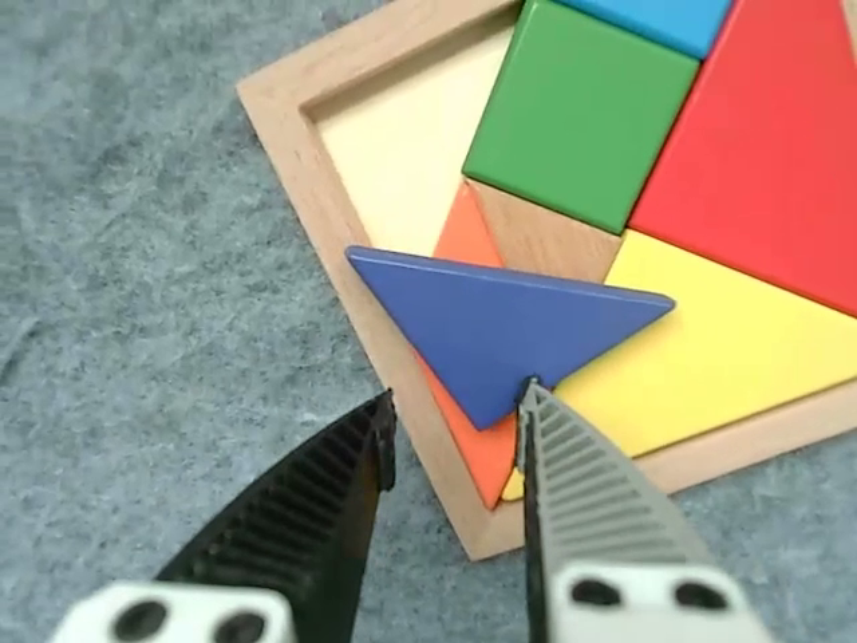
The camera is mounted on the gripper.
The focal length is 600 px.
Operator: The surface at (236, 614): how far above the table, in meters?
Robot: 0.076 m.
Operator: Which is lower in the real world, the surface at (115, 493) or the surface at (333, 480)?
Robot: The surface at (115, 493).
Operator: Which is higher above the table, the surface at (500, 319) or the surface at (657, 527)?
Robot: The surface at (657, 527).
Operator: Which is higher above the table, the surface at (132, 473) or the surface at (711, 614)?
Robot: The surface at (711, 614).
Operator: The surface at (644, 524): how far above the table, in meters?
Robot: 0.058 m.
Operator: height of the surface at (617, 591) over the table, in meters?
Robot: 0.070 m.
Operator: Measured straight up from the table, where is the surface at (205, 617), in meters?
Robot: 0.077 m.
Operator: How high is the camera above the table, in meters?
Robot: 0.134 m.
